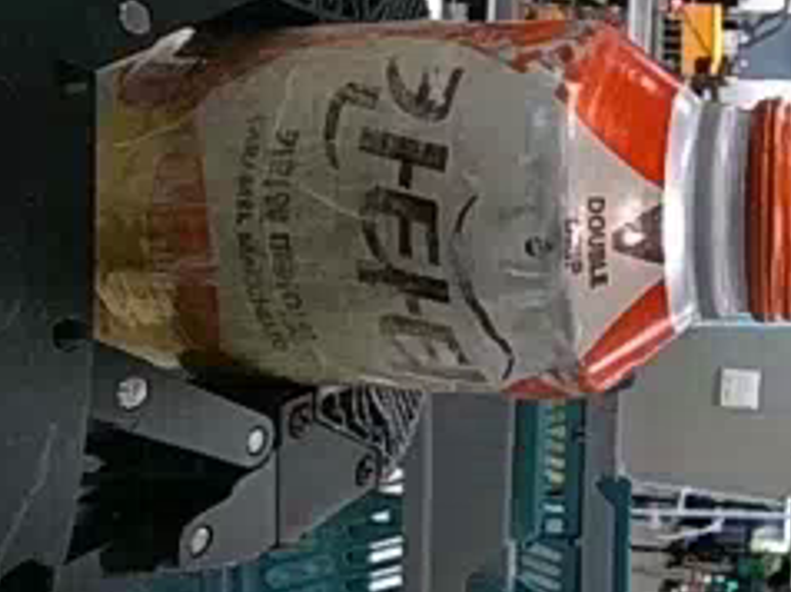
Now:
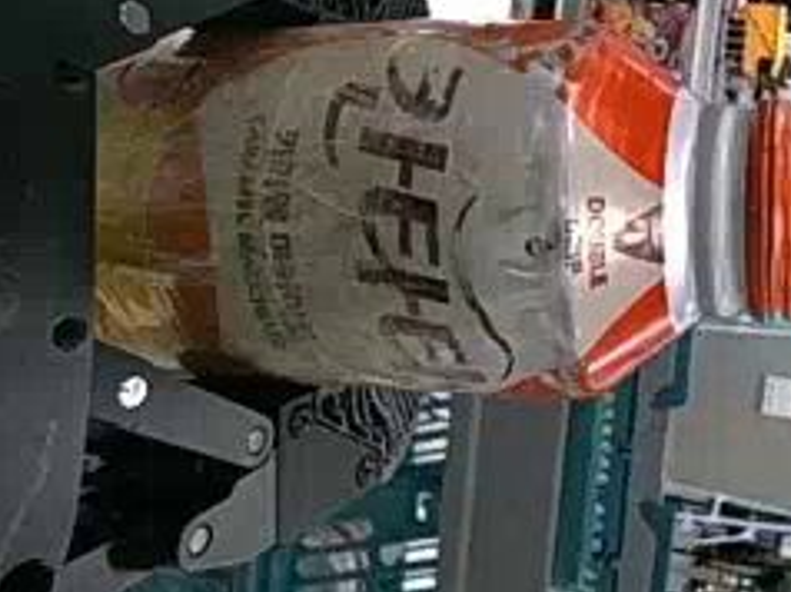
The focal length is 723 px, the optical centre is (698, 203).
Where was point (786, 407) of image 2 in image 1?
[743, 398]
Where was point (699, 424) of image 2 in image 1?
[659, 418]
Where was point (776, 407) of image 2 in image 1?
[734, 398]
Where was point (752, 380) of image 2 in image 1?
[709, 374]
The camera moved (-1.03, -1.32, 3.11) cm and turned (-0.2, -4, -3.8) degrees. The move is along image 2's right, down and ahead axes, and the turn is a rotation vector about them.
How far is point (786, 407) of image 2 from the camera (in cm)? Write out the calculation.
In image 1: (743, 398)
Lens distortion: small
Without the rotation = (743, 398) rotated by (0.2, 4, 3.8) degrees = (781, 401)
Shift in y = 401 - 407 = -6 px, too small to triangulate
Depth ≈ 230.6 cm
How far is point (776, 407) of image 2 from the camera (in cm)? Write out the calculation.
In image 1: (734, 398)
Lens distortion: small
Without the rotation = (734, 398) rotated by (0.2, 4, 3.8) degrees = (772, 400)
Shift in y = 400 - 407 = -7 px, too small to triangulate
Depth ≈ 231.0 cm
